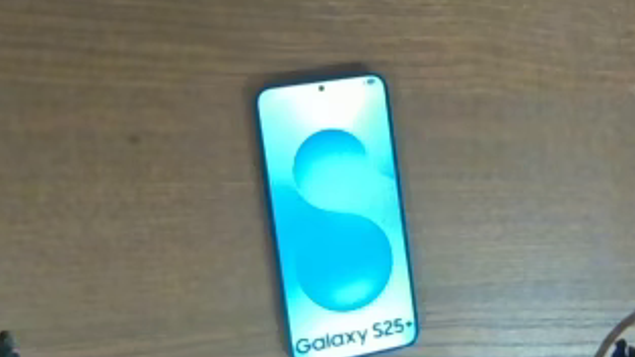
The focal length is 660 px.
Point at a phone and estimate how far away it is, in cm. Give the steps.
Location: (321, 116)
Edge pixels: (272, 229), (402, 211)
Apparent size = sqrt((402 - 272)^2 + (229 - 211)^2) = 131 px
Real size: about 7.4 cm
Depth = focal length * real size / apparent size = 660 * 7.4 / 131 = 37.3 cm
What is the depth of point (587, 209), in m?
0.414
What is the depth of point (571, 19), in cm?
40.9
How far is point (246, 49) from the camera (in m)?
0.362
